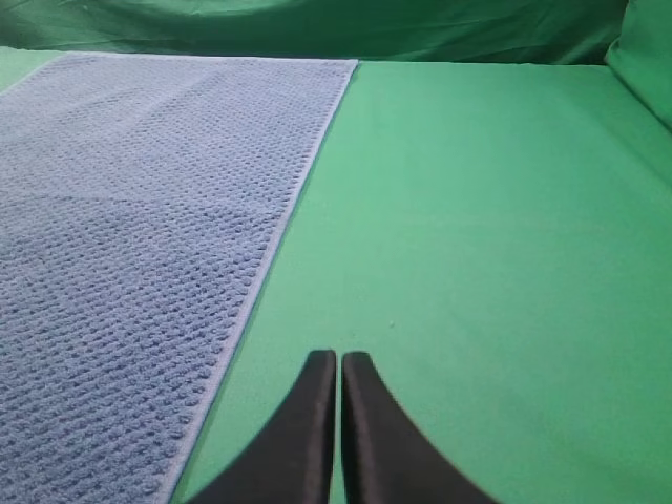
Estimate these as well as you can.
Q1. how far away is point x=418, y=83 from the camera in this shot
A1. ~59.0 cm

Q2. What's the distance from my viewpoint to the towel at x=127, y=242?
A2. ~36.9 cm

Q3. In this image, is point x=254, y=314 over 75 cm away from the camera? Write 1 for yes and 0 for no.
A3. 0

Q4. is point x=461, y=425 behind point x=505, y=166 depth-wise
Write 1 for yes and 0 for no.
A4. 0

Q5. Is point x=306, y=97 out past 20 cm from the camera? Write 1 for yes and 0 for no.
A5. 1

